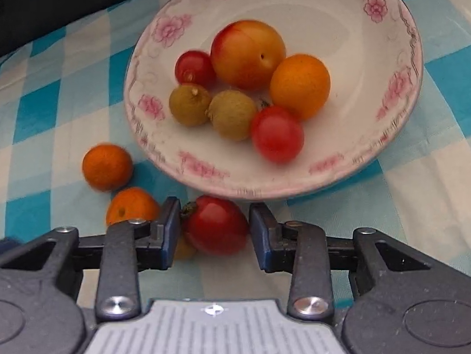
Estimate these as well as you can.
<question>Please work out how wide the red tomato at (x=278, y=133) is. Answer in cm.</question>
<answer>2.9</answer>
<question>I'm wondering whether the small greenish-brown fruit at (x=231, y=111) is less wide than 4.8 centimetres.</question>
<answer>yes</answer>
<question>Is the plate at (x=329, y=9) or the red tomato at (x=278, y=133) the nearer one?</question>
<answer>red tomato</answer>
<question>the depth at the small greenish-brown fruit at (x=231, y=111) (cm)?</question>
<answer>17.5</answer>
